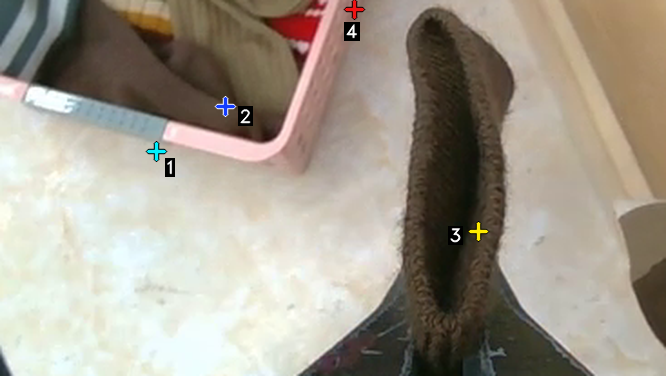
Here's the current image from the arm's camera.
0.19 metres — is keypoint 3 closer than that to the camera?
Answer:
Yep
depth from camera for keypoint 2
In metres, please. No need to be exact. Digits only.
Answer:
0.46
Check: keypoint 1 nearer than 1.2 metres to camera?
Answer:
Yep
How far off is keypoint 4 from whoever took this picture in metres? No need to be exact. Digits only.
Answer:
0.51
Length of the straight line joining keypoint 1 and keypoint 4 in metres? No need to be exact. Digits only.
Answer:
0.15
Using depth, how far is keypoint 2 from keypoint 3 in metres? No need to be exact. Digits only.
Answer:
0.36
